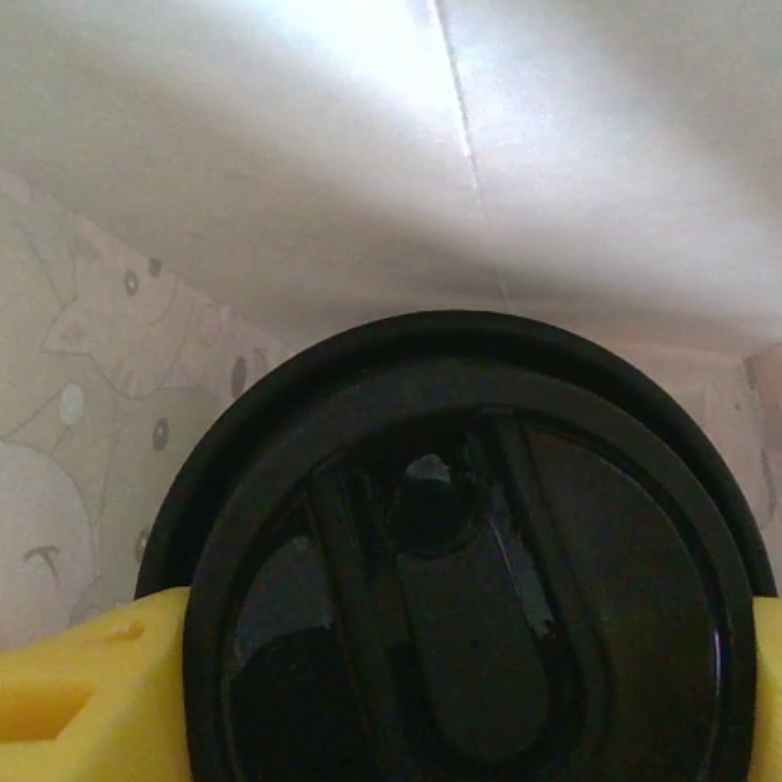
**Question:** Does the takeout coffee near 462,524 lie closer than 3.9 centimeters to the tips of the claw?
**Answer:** yes

